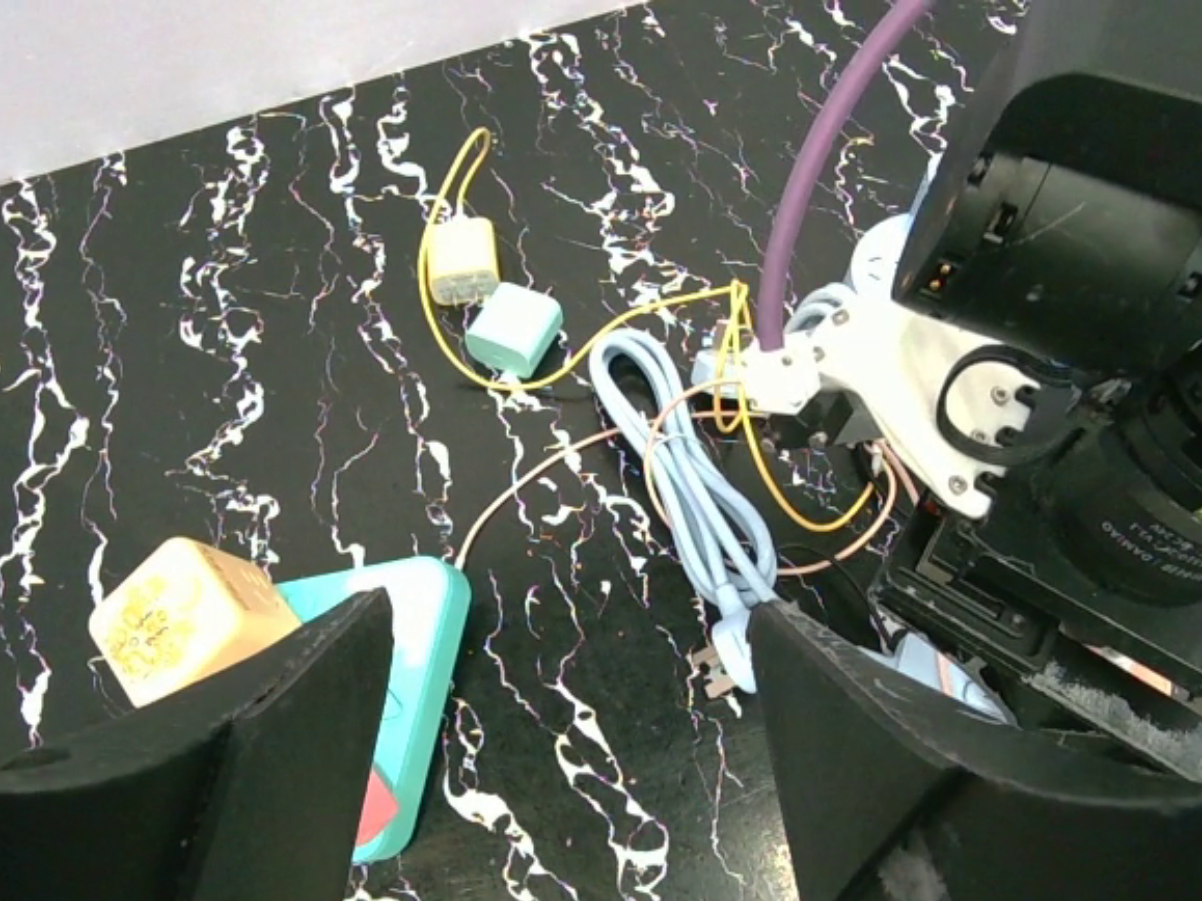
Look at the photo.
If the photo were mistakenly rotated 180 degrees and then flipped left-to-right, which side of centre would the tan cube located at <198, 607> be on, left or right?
left
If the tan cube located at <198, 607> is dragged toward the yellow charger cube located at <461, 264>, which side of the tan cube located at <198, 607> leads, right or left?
right
